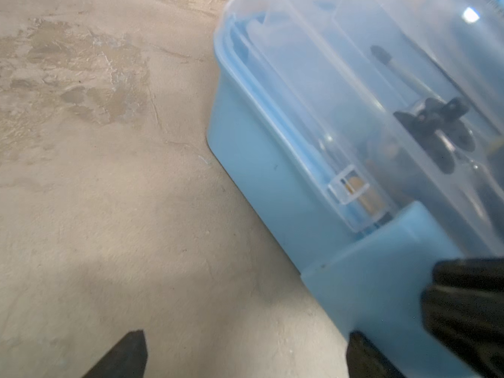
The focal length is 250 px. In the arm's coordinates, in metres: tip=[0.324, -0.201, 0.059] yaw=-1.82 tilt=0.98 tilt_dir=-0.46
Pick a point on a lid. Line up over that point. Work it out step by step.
Lid: at (479, 131)
Going straight down, the gripper lands at: (216, 348)
Offset right in the image ≈ 0.061 m
Offset up in the image ≈ 0.058 m
Image right, in the arm's axes = (cos(yaw), sin(yaw)) = (cos(-1.82), sin(-1.82)) = (-0.247, -0.969)
Image up, in the arm's axes = (-sin(yaw), cos(yaw)) = (0.969, -0.247)
Move = offset right × image right + offset up × image up = 0.061 × (-0.247, -0.969) + 0.058 × (0.969, -0.247) = (0.041, -0.073) m
Goal = tip + move = (0.324, -0.201) + (0.041, -0.073) = (0.365, -0.274) m
Length of the move = √(0.041² + (-0.073)²) = 0.084 m
Already lined up (within 0.02 m)? 0.084 ≥ 0.02, so no
